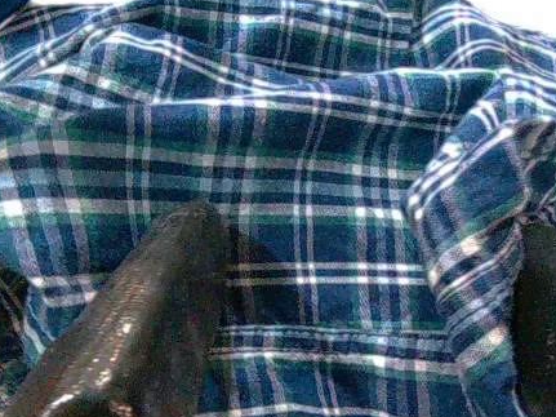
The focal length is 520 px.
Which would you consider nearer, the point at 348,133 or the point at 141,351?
the point at 141,351

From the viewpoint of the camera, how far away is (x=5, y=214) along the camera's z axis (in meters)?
0.094

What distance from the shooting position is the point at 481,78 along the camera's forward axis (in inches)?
4.36

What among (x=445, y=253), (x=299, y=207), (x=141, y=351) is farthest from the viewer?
(x=299, y=207)

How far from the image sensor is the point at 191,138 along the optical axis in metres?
0.105

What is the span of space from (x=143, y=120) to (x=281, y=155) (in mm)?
28

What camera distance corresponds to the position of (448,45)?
0.124m

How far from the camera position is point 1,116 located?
104 millimetres

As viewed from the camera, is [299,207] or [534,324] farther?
[299,207]

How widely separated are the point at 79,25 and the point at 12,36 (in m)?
0.016

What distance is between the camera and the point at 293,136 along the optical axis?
0.108m

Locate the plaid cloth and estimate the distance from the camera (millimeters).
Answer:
(329, 187), 109 millimeters

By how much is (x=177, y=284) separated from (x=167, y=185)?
0.035 meters

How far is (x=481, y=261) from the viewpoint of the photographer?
0.083m

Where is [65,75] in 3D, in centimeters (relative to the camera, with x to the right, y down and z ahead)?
(-4.2, -2.6, 10.9)

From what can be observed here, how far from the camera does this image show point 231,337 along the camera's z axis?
0.101 m

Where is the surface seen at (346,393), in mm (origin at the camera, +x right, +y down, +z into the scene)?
(13, 34, 95)

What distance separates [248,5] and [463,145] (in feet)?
0.216
